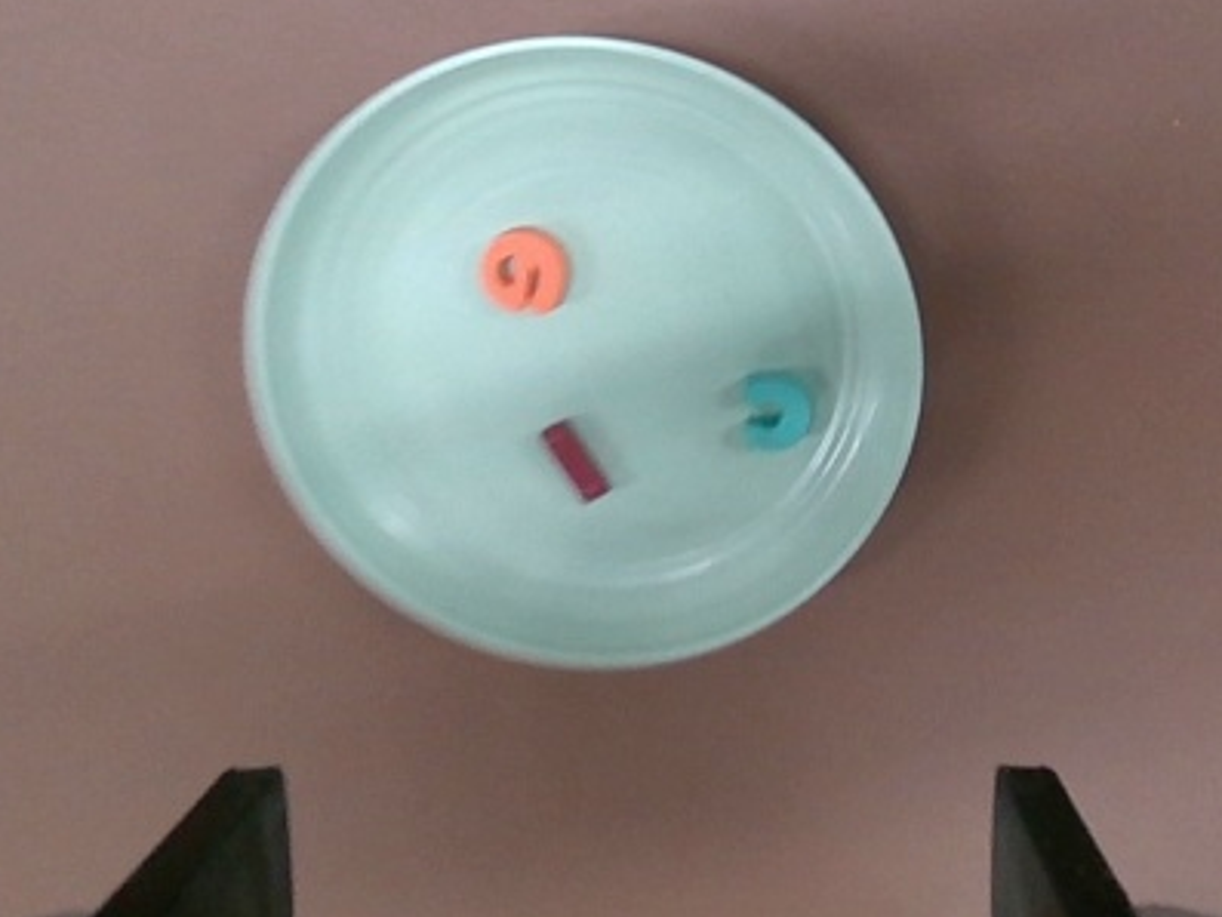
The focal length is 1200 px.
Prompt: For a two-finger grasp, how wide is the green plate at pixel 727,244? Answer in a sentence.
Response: It measures about 196 mm.

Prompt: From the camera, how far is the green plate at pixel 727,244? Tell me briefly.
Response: 357 mm or so.

